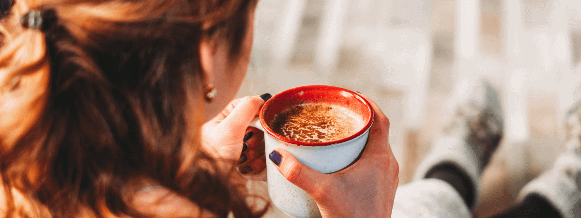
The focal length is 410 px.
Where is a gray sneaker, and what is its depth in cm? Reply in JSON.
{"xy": [479, 123], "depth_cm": 88.2}
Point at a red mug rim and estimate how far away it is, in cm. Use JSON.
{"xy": [315, 144], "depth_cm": 29.0}
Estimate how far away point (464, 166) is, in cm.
75.4
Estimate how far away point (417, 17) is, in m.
1.110
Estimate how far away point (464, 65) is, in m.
1.007
